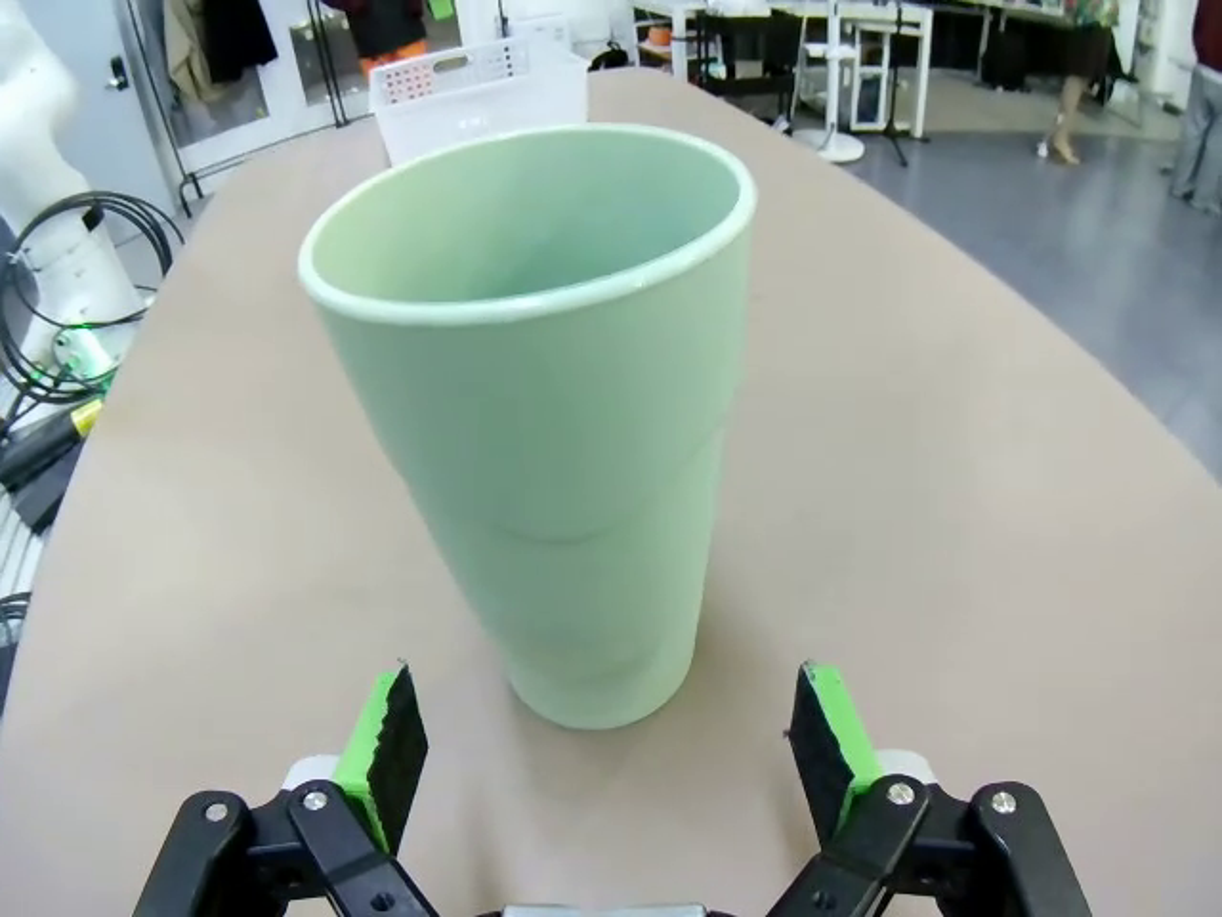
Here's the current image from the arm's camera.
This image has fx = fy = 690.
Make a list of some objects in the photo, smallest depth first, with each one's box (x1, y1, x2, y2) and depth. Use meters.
- light green plastic cup: [298, 124, 756, 728]; 0.098 m
- white plastic basket: [370, 38, 588, 164]; 0.549 m
- beige jacket: [164, 0, 227, 101]; 2.611 m
- black jacket: [202, 0, 277, 82]; 2.713 m

